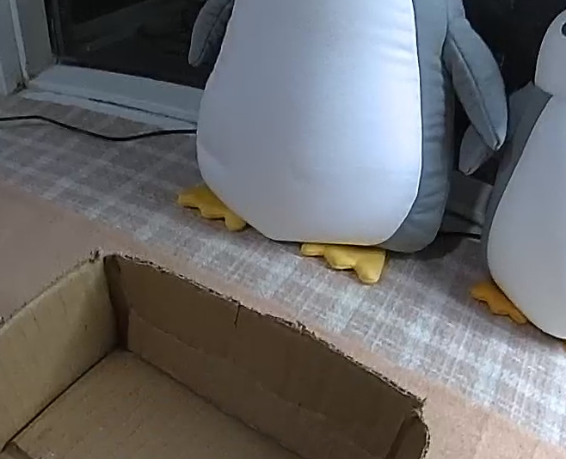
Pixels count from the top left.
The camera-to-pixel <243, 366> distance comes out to 0.226 meters.
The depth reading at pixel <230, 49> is 0.323 meters.
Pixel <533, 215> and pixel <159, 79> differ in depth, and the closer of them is pixel <533, 215>.
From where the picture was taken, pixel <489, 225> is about 0.328 meters away.
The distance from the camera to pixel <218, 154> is 0.346 meters.
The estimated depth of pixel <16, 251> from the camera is 0.324 meters.
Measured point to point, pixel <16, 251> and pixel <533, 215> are 0.325 meters apart.
